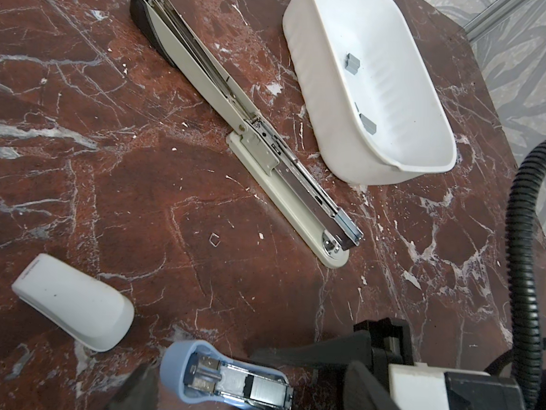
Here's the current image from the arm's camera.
The white tub at pixel (312, 10) stays where it is. Does the small white stapler at pixel (72, 306) need to be moved left or right to reach it?
right

Quick one: in the image, is the small white stapler at pixel (72, 306) down or up from the white tub at pixel (312, 10)?
down

Quick one: in the image, is the long stapler at pixel (240, 117) right of the small white stapler at pixel (72, 306) or left of it?
right

If the small white stapler at pixel (72, 306) were pushed to the long stapler at pixel (240, 117), would it move closer to the viewer or farther from the viewer?
farther

To land on the long stapler at pixel (240, 117), should the white tub at pixel (312, 10) move up or down on screen?
down

If the gripper picked up the white tub at pixel (312, 10), would it bring it closer to the camera or farther from the camera to place it at the small white stapler at pixel (72, 306)?
closer

